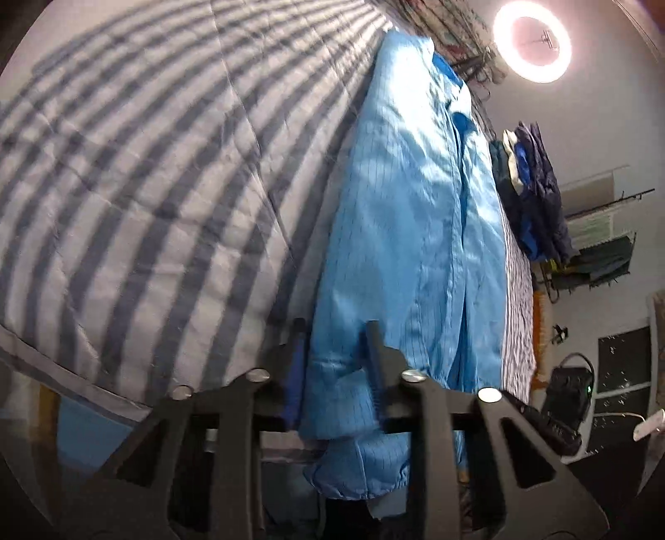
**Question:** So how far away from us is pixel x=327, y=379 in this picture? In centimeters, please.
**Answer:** 10.9 cm.

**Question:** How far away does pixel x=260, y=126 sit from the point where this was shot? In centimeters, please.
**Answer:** 13.0 cm.

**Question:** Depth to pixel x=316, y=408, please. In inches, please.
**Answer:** 4.2 in.

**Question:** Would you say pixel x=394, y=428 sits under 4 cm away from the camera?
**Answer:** No.

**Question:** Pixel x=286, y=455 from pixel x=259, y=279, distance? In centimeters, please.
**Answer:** 9.3 cm.

